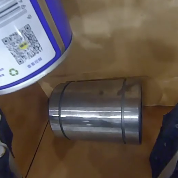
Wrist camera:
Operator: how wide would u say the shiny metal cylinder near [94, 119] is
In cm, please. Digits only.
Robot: 5.0
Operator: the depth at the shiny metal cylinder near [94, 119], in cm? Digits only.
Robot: 12.5
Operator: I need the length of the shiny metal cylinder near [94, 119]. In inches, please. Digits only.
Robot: 2.9
